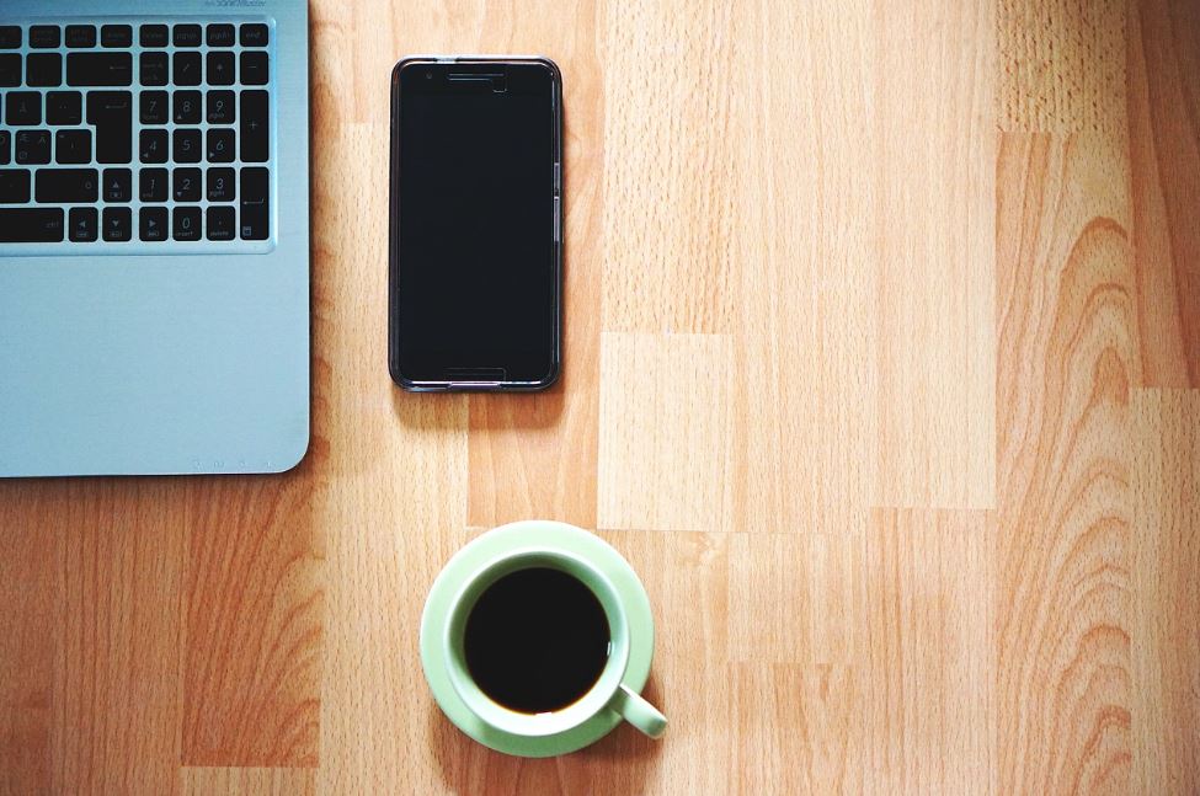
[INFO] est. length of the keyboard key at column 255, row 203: 33 millimetres
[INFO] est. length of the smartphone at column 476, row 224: 155 millimetres
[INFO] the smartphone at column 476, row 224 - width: 79 millimetres
